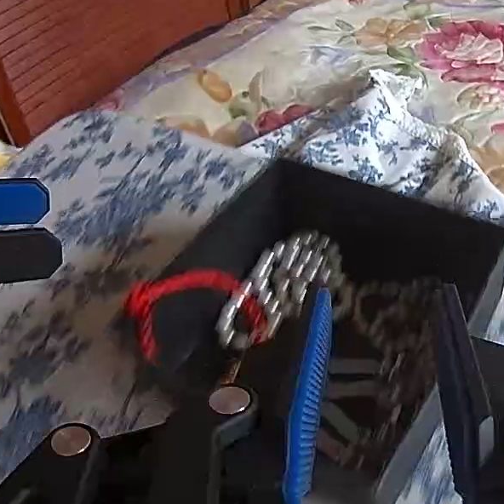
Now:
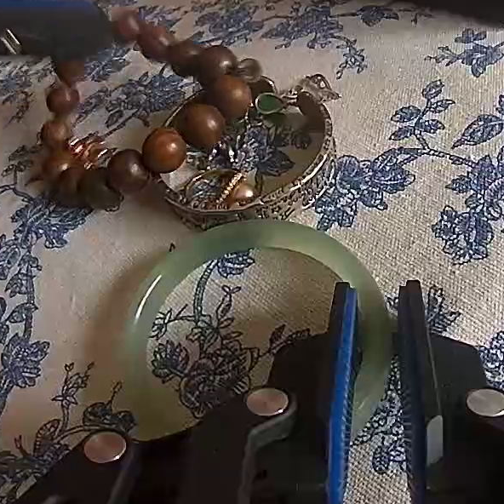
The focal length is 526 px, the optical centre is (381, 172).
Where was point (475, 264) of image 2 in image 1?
out of view
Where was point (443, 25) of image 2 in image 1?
out of view
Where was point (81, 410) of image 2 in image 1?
out of view
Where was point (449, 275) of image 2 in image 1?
out of view
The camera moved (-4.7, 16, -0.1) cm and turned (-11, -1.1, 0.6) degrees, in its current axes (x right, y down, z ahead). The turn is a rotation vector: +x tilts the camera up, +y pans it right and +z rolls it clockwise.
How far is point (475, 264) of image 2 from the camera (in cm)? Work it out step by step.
Same point in image 1: out of view, so can't triangulate
Depth by eye ≈ 13.7 cm
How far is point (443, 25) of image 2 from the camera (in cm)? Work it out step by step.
Same point in image 1: out of view, so can't triangulate
Depth by eye ≈ 20.5 cm
